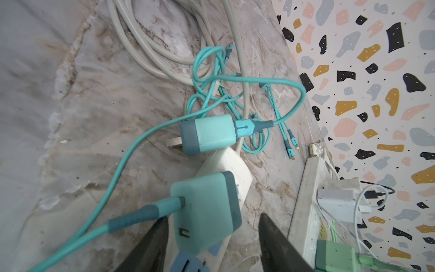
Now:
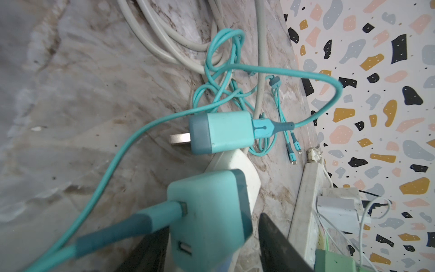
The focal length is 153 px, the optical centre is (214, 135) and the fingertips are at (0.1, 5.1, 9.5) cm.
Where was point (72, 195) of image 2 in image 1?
[91, 191]
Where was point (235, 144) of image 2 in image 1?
[219, 143]
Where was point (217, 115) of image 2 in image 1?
[203, 120]
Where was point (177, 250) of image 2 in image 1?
[179, 235]
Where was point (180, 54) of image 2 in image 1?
[170, 71]
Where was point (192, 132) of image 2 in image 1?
[182, 135]
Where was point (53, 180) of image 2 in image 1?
[77, 179]
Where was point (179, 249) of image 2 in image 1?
[180, 234]
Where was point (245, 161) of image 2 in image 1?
[235, 158]
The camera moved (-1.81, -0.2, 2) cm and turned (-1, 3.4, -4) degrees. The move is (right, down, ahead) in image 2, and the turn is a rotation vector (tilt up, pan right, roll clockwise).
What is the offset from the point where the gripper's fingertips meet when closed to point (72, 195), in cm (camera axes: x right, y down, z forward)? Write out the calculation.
Same point in image 1: (91, 191)
Lens distortion: small, but non-square pixels can throw off triangulation
Depth ≈ 8.1 cm
Right of the camera ≈ -7.6 cm
Down from the camera ≈ 3.0 cm
Offset = (right, down, depth) - fingertips = (-7.6, 3.0, 8.1) - (0.1, 5.1, 9.5) = (-7.7, -2.1, -1.4) cm
Would the fingertips close on that exact spot? no
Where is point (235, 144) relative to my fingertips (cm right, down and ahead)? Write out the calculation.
Same point in image 1: (219, 143)
Lens distortion: small
With the camera's turn undone = (219, 143) rotated by (1, -3.4, 4) degrees = (209, 140)
Parallax in x = 209 - 235 = -26 px
Pixels from centre = 209 - 214 = -5 px
Depth = (focal length × move right - pixels from centre × move ahead) / parallax = (153 × (-1.81) - (-5) × 2) / (-26) = (-276.93 - (-10)) / (-26) = -266.93 / (-26) = 10.3 cm
Right of the camera = (x - centre x) × depth / focal length = (235 - 214) × 10.3 / 153 = 1.4 cm
Down from the camera = (y - centre y) × depth / focal length = (144 - 135) × 10.3 / 153 = 0.6 cm
Offset = (right, down, depth) - fingertips = (1.4, 0.6, 10.3) - (0.1, 5.1, 9.5) = (1.3, -4.5, 0.8) cm
Would the fingertips close on that exact spot? no
